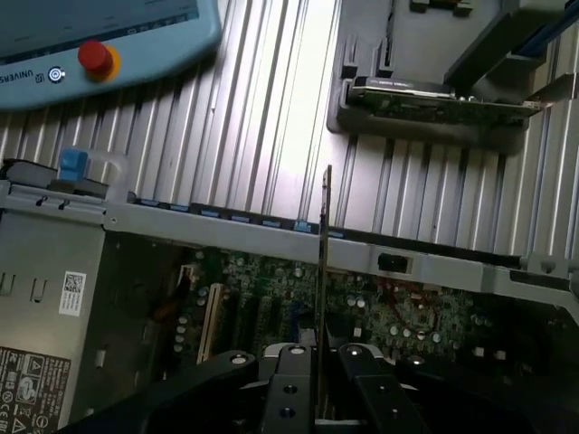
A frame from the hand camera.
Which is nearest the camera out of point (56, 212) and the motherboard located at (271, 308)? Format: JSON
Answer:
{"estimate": "point (56, 212)"}
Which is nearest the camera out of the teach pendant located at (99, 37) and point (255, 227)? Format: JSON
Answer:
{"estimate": "point (255, 227)"}
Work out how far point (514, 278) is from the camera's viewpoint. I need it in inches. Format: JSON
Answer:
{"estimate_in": 8.5}
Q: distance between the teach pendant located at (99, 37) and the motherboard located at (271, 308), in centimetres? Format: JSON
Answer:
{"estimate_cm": 32.6}
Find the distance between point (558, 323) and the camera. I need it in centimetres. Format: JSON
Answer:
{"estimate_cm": 27.8}
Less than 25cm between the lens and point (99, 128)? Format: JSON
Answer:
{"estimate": false}
